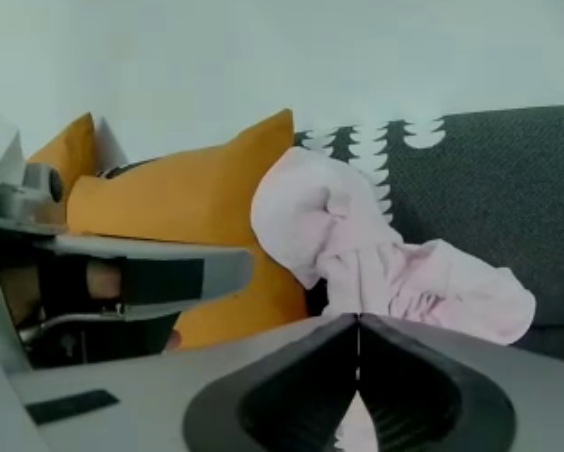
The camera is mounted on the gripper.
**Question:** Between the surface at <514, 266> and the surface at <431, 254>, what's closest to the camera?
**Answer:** surface at <431, 254>

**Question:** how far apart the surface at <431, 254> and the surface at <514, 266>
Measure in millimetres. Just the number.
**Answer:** 140

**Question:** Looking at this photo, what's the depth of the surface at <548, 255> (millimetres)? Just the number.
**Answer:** 212

